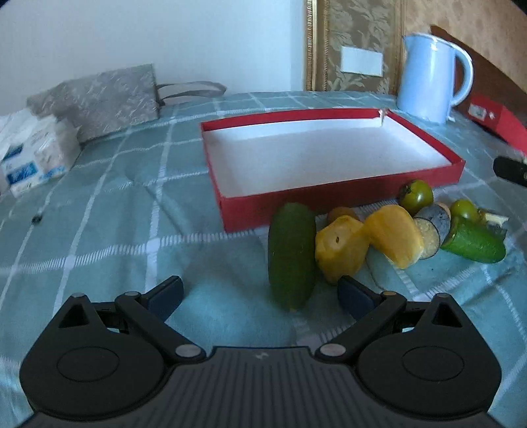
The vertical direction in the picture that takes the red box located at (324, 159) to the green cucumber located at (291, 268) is down.
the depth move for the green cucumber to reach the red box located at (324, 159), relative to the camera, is farther
